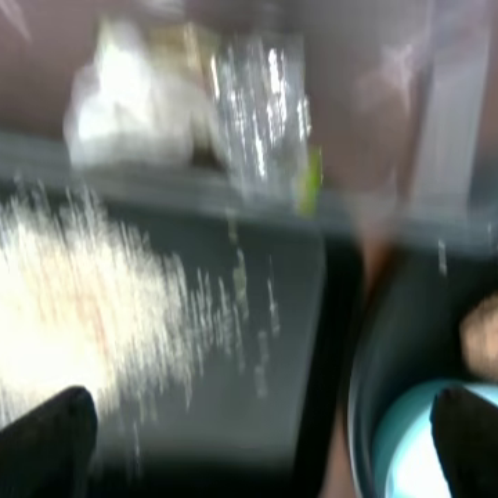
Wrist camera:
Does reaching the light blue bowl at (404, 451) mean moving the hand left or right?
Right.
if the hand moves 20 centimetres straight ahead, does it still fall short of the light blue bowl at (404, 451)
No.
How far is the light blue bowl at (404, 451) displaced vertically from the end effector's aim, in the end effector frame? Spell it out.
Seventeen centimetres down.
